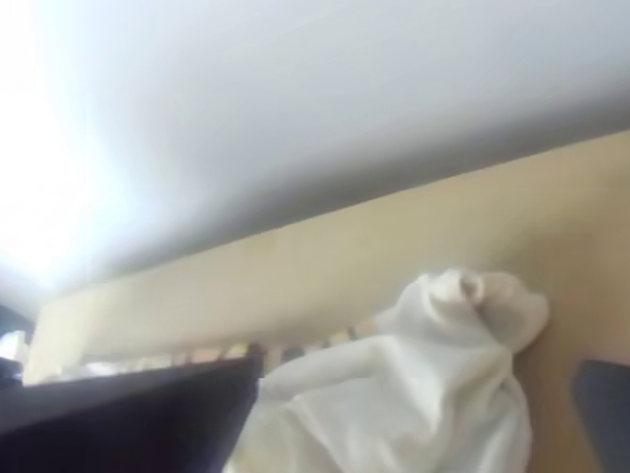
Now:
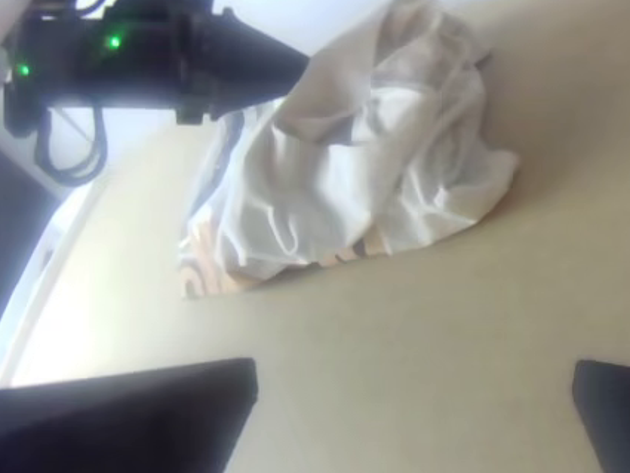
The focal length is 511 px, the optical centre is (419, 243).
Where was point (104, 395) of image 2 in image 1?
on the gripper
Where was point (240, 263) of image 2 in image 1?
out of view
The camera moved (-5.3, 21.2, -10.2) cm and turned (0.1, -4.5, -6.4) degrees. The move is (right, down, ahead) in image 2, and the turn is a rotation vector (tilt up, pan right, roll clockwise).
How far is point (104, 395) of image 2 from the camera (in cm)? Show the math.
Same point in image 1: it moves with the camera, so can't triangulate
Depth by eye ≈ 6.1 cm
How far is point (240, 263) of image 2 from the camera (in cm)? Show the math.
Same point in image 1: out of view, so can't triangulate
Depth by eye ≈ 38.5 cm
